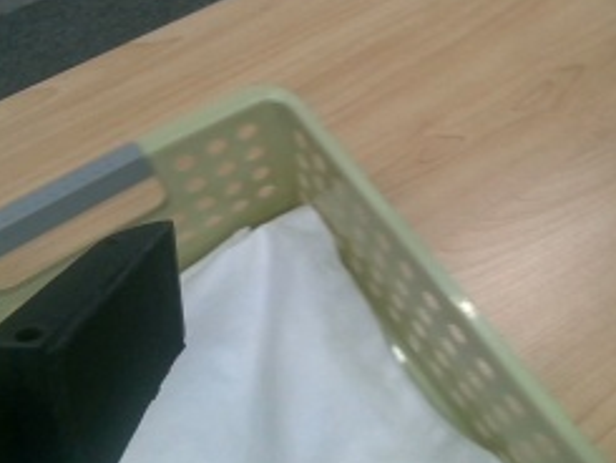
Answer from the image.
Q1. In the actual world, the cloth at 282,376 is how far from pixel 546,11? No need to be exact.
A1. 30 cm

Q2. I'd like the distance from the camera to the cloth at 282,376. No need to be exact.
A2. 25 cm

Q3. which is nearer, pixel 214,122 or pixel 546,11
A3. pixel 214,122

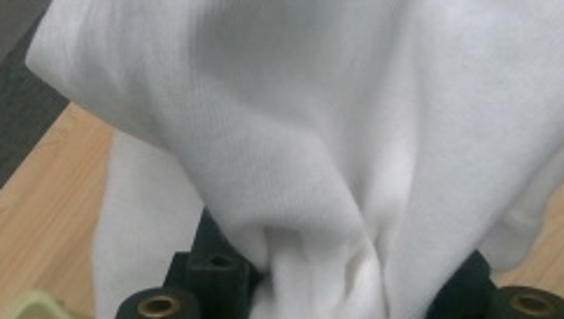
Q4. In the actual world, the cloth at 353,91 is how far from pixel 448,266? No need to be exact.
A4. 3 cm

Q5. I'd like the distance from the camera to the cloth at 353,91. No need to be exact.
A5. 8 cm

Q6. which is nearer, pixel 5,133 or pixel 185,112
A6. pixel 185,112

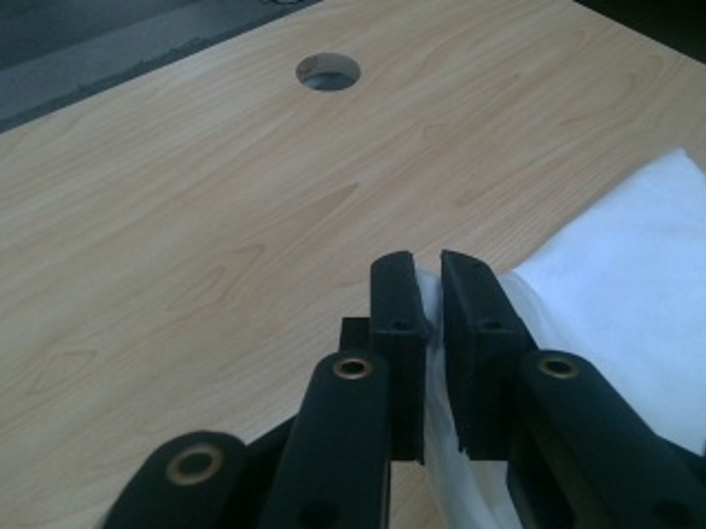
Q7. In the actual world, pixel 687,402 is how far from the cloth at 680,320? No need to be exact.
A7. 4 cm

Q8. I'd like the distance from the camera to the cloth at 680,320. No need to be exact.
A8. 25 cm

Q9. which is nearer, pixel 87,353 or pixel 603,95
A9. pixel 87,353

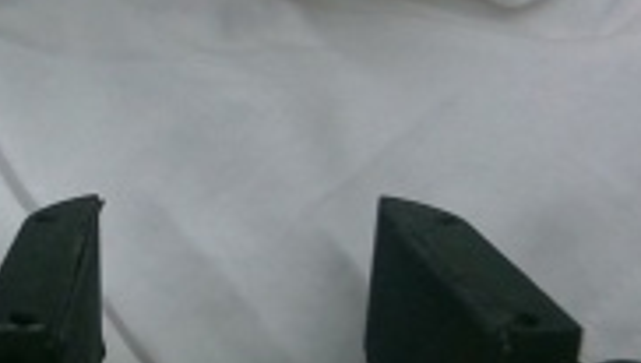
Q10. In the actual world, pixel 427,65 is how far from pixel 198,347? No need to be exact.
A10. 6 cm

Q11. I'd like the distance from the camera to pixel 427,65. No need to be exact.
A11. 13 cm

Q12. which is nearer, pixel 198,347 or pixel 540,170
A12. pixel 198,347

